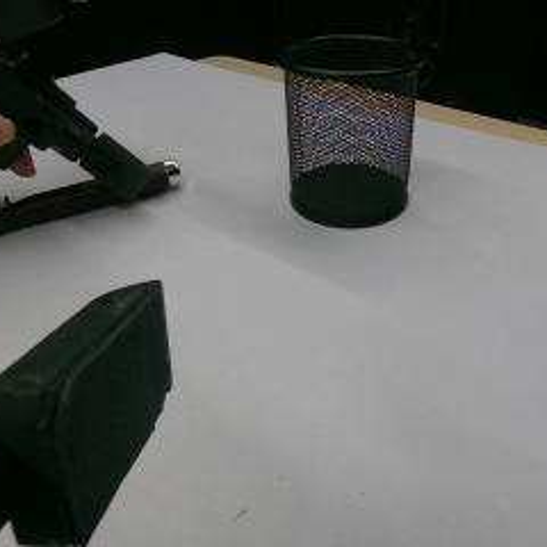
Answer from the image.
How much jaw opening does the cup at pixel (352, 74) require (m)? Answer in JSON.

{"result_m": 0.074}

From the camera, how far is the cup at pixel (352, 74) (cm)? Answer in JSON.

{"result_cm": 26.0}

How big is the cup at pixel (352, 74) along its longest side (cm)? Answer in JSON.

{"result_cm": 12.6}

